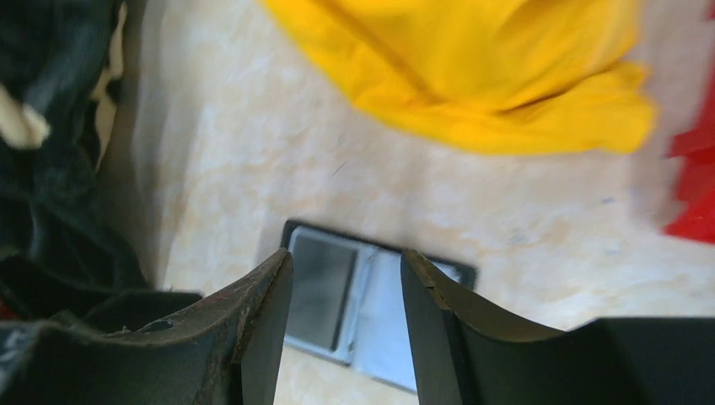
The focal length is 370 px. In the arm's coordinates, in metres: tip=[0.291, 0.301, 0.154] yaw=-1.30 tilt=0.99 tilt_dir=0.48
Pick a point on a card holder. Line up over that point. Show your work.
Card holder: pixel (375, 295)
Going straight down, the gripper lands at: (406, 246)
Error right in the image ~ -0.023 m
Error up in the image ~ -0.038 m
Image right, in the arm's axes = (cos(yaw), sin(yaw)) = (cos(-1.30), sin(-1.30)) = (0.267, -0.964)
Image up, in the arm's axes = (-sin(yaw), cos(yaw)) = (0.964, 0.267)
Move = error right * image right + error up * image up = -0.023 * (0.267, -0.964) + (-0.038) * (0.964, 0.267) = (-0.043, 0.012) m
Target = tip + move = (0.291, 0.301) + (-0.043, 0.012) = (0.248, 0.313) m
Length of the move = sqrt((-0.043)**2 + 0.012**2) = 0.045 m
Lined up before the move (within 0.02 m)? 0.045 >= 0.02, so no
